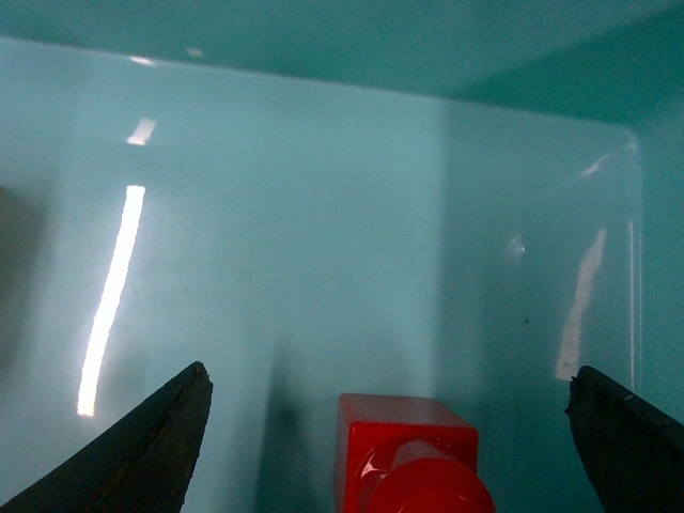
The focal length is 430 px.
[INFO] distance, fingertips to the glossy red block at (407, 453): 0.020 meters
